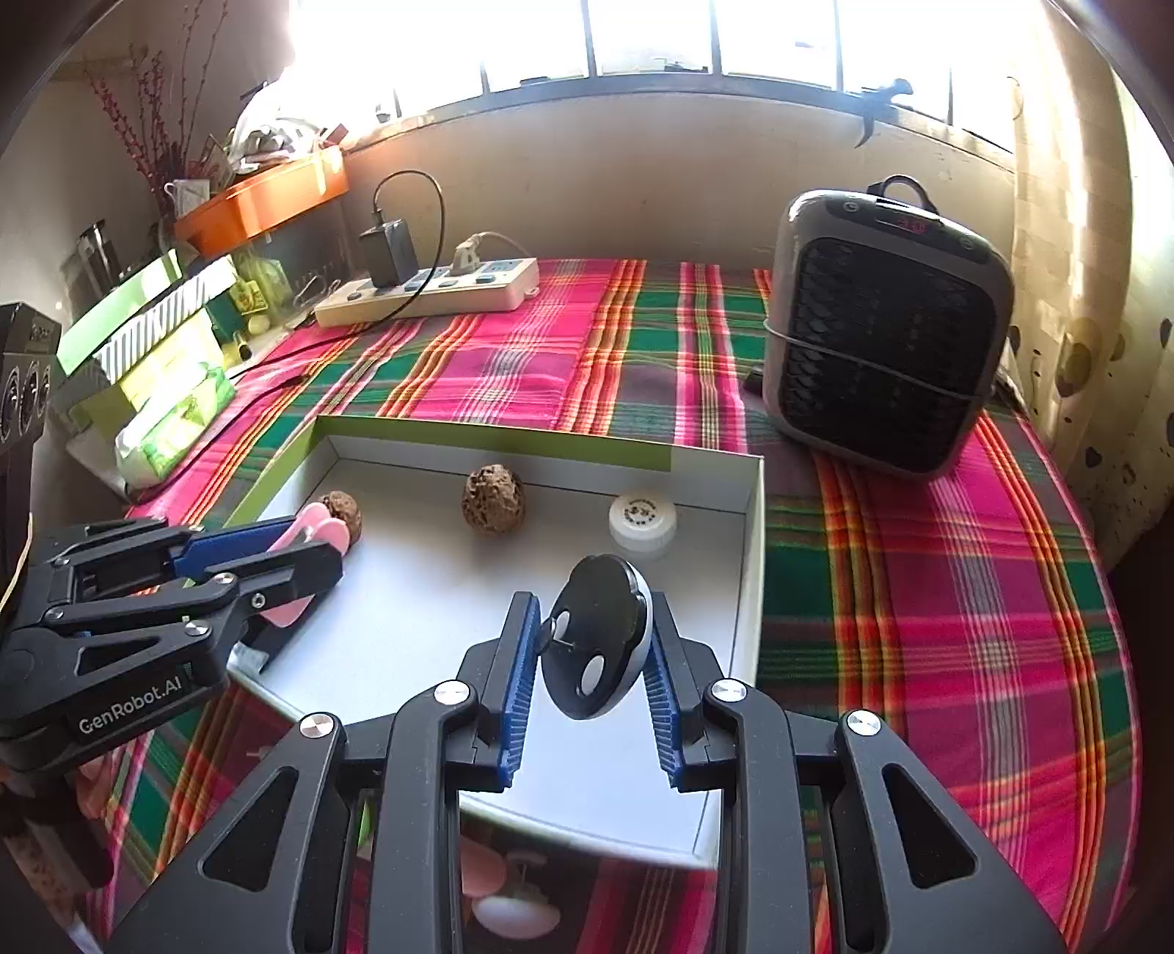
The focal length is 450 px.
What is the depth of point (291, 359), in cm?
38.8
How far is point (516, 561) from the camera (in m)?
0.191
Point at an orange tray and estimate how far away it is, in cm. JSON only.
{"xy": [265, 195], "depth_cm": 35.1}
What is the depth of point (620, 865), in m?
0.108
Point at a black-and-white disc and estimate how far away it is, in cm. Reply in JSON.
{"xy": [599, 638], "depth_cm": 9.9}
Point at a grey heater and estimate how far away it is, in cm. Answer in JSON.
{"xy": [888, 330], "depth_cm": 15.1}
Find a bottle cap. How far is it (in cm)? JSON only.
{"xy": [642, 517], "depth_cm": 17.6}
